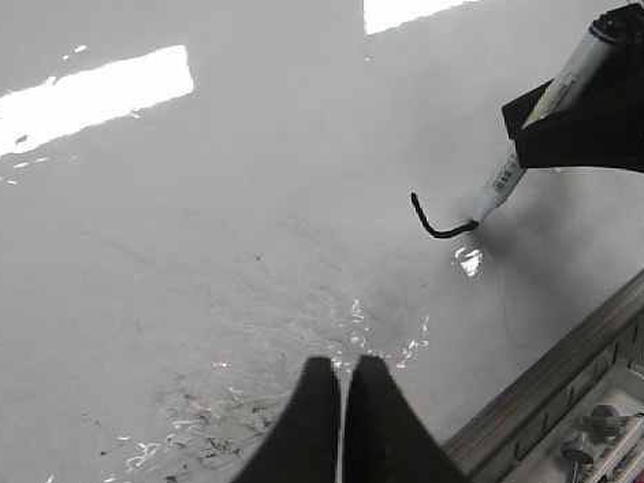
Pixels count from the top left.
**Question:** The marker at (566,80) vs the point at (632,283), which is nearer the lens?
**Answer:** marker at (566,80)

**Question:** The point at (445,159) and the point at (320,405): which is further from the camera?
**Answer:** point at (445,159)

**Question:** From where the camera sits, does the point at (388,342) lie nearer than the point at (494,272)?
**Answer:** yes

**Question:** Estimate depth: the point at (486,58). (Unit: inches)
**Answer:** 17.7

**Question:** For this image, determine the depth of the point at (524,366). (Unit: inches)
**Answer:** 14.9

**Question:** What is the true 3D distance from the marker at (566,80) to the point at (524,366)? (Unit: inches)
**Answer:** 6.2

